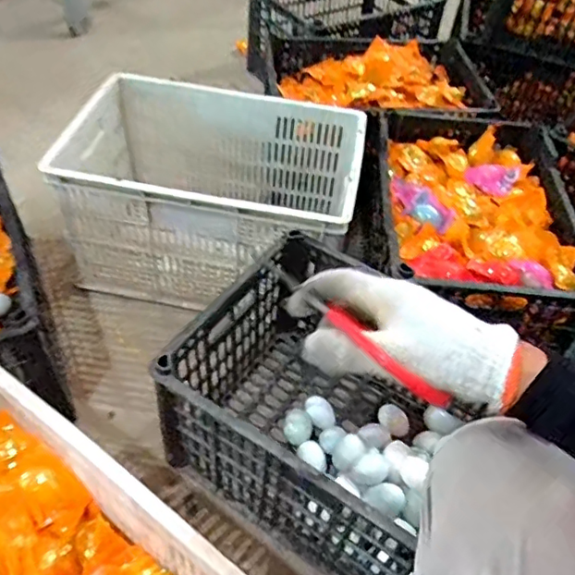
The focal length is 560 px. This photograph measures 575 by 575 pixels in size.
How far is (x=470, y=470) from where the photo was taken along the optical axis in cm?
36.6

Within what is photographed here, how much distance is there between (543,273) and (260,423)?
0.476 m

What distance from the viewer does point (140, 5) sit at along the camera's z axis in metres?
2.018

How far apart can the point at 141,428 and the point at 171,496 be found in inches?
4.95

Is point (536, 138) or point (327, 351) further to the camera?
point (536, 138)

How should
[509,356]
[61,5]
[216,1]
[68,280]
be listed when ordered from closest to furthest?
[509,356] → [68,280] → [61,5] → [216,1]

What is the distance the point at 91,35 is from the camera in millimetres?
1974

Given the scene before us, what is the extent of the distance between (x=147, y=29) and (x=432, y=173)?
54.82 inches

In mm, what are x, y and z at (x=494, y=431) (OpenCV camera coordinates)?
(138, 96, 372)

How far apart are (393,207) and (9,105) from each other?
1192mm

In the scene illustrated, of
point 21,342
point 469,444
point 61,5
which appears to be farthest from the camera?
point 61,5

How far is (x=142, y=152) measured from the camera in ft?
3.669

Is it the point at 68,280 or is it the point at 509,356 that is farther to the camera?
the point at 68,280

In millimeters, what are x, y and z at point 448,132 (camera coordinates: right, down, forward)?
(309, -297, 1070)

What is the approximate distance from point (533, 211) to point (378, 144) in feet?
1.004

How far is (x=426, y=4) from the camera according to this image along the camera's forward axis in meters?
1.465

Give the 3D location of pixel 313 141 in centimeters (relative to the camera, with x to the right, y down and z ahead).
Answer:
(4.9, -27.1, 104.0)

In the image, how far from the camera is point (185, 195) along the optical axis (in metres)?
0.817

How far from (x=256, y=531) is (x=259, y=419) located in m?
0.165

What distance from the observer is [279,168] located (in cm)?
110.3

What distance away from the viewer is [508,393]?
337 millimetres

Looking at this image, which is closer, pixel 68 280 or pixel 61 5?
pixel 68 280

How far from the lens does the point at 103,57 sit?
1.929 metres
